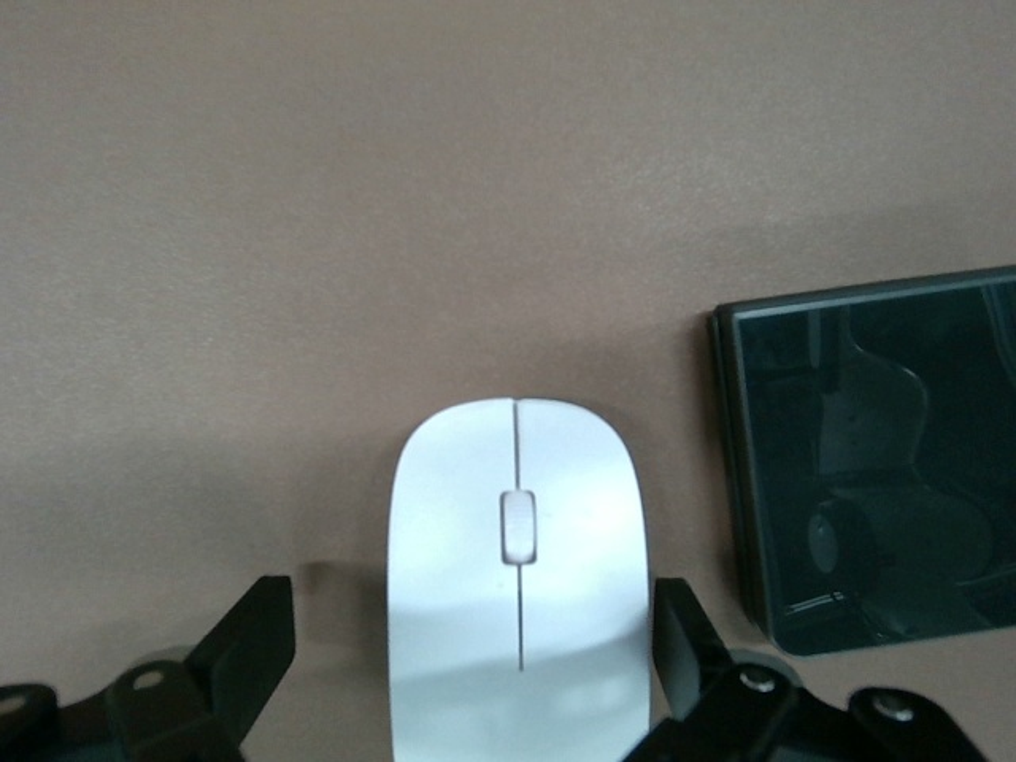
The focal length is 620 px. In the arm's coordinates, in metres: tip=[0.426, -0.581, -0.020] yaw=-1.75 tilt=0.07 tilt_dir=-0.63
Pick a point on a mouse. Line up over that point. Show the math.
Mouse: pixel (516, 572)
Spot straight below the gripper: (474, 620)
Gap right in the picture: about 0.010 m
Gap up in the picture: about 0.024 m
Picture right, in the arm's axes = (cos(yaw), sin(yaw)) = (cos(-1.75), sin(-1.75)) = (-0.178, -0.984)
Picture up, in the arm's axes = (-sin(yaw), cos(yaw)) = (0.984, -0.178)
Move = gap right * picture right + gap up * picture up = 0.010 * (-0.178, -0.984) + 0.024 * (0.984, -0.178) = (0.022, -0.014) m
New position = tip + move = (0.426, -0.581) + (0.022, -0.014) = (0.448, -0.595) m
Distance to move = sqrt(0.022^2 + (-0.014)^2) = 0.026 m
Lined up before moving (within 0.02 m)? 0.026 >= 0.02, so no
